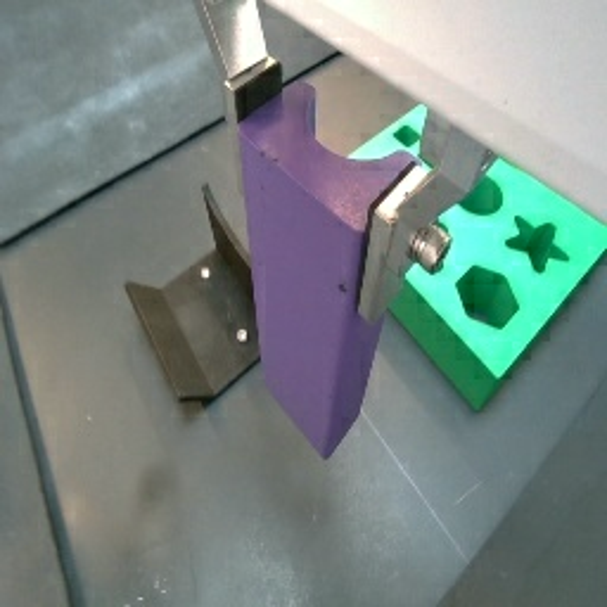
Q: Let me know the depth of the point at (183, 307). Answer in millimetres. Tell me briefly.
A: Seen from the camera, the point at (183, 307) lies at a depth of 386 millimetres.
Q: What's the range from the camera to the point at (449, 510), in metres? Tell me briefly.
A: The range from the camera to the point at (449, 510) is 0.293 metres.
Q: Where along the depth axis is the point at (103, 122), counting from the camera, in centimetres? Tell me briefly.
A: Looking through the camera, the point at (103, 122) is about 48.1 centimetres away.
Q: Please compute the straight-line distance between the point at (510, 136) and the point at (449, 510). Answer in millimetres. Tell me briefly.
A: The real-world distance between the point at (510, 136) and the point at (449, 510) is approximately 283 millimetres.
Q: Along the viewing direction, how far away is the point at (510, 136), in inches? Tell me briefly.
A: The distance from the camera to the point at (510, 136) is 2.6 inches.
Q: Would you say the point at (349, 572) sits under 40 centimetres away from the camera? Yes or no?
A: yes
